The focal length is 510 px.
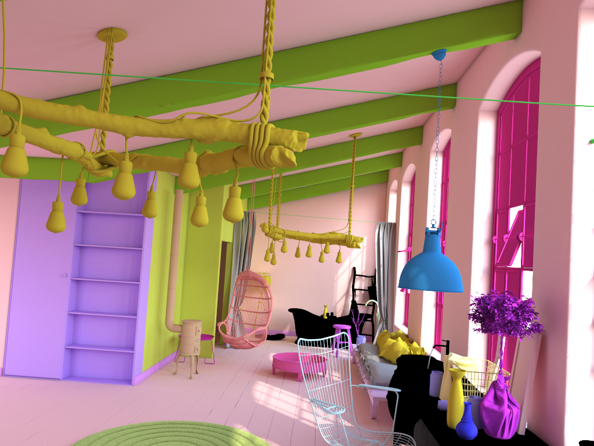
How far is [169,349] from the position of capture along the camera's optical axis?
868 centimetres

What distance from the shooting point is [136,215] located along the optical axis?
716cm

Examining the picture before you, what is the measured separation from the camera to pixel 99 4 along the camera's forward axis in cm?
312

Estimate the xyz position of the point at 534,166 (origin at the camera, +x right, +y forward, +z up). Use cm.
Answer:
(201, 435, 52)

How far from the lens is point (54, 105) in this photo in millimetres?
2164

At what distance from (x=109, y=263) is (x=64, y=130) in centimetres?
332

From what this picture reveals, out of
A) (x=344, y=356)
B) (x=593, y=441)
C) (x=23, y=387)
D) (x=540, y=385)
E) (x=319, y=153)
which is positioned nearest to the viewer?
(x=593, y=441)

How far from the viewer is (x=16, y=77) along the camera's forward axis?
151 inches

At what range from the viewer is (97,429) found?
17.3 feet

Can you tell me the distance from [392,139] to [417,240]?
1673 millimetres

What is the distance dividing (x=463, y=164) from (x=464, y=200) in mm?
450

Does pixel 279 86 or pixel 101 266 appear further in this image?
pixel 101 266

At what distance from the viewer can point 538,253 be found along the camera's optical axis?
12.0 ft

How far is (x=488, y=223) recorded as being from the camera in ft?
17.2

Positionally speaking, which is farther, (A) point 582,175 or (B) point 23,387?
(B) point 23,387

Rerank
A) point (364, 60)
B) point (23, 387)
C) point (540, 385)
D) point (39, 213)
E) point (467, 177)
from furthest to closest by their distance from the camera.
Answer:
1. point (39, 213)
2. point (23, 387)
3. point (467, 177)
4. point (364, 60)
5. point (540, 385)

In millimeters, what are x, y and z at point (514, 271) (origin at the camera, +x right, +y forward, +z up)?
(1950, 4606, -380)

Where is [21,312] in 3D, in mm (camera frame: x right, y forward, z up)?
(-3815, 7115, -1157)

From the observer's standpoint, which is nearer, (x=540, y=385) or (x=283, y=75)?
(x=540, y=385)

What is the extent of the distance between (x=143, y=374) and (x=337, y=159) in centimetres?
439

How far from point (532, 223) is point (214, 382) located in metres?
5.01

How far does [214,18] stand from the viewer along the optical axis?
3.56m

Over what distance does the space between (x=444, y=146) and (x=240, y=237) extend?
4763 millimetres
